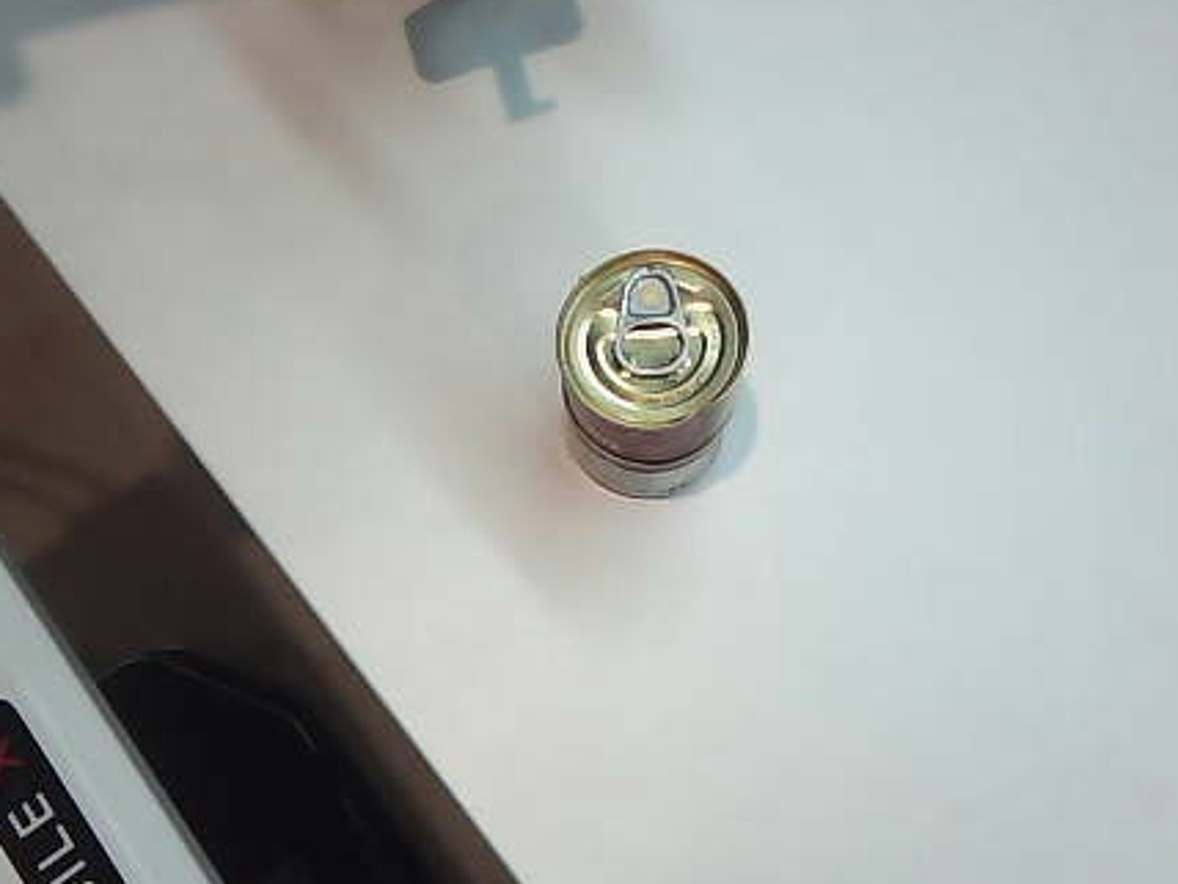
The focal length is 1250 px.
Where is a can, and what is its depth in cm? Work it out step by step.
Position in the image: (650, 334)
Edge pixels: (560, 373), (741, 373)
Size in the image = 741 - 560 = 181 px
Real size: about 5.1 cm
Distance = focal length * real size / size in the image = 1250 * 5.1 / 181 = 35.2 cm
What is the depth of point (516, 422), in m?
0.429
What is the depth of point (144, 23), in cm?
48.5
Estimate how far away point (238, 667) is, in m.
1.176
